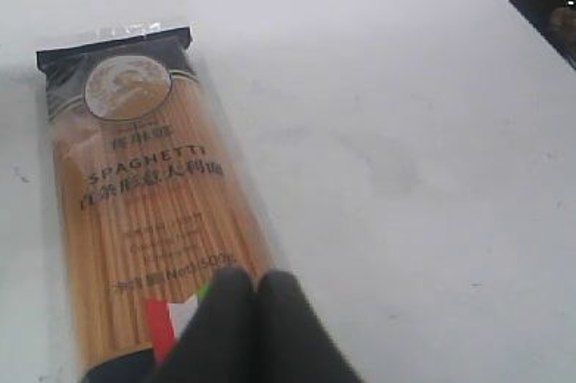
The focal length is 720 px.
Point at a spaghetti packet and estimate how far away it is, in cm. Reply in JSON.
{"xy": [148, 208], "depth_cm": 33.5}
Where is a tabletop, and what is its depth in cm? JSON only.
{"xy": [405, 103], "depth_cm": 44.5}
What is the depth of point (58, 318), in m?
0.324
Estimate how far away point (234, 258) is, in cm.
30.9
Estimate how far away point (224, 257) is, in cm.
30.9
